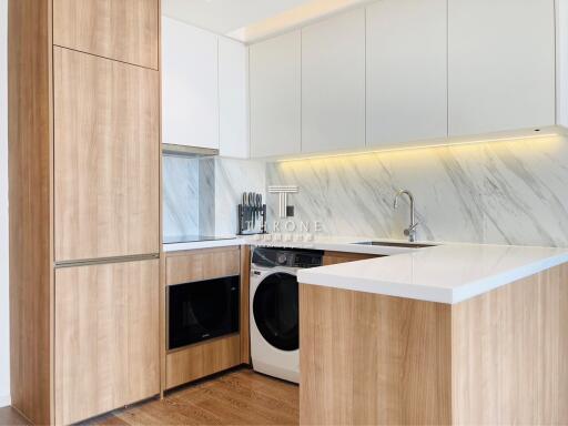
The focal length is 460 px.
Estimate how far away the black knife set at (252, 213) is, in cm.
370.2
